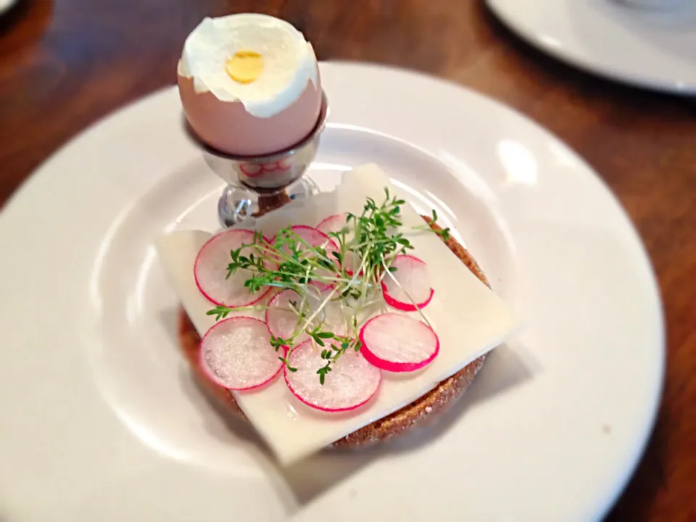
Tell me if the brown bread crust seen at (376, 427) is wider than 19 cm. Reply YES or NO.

NO

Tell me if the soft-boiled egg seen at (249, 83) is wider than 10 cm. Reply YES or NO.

NO

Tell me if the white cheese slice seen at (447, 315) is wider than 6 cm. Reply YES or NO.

YES

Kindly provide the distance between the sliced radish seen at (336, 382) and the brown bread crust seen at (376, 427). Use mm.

About 21 mm

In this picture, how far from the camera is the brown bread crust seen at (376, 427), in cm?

About 26.8 cm

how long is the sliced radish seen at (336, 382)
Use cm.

About 3.0 cm

